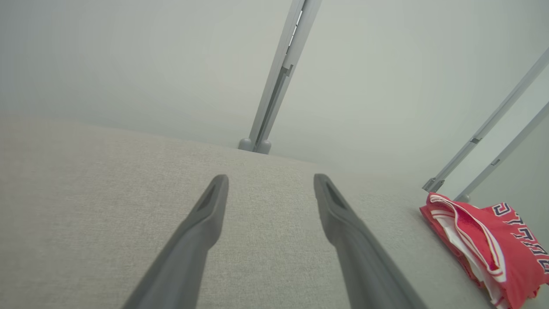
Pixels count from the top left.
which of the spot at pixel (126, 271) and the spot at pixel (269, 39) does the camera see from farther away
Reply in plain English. The more distant is the spot at pixel (269, 39).
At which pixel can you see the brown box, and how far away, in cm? I don't see a brown box.
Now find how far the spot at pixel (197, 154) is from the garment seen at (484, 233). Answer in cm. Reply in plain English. It's about 50.4 centimetres.
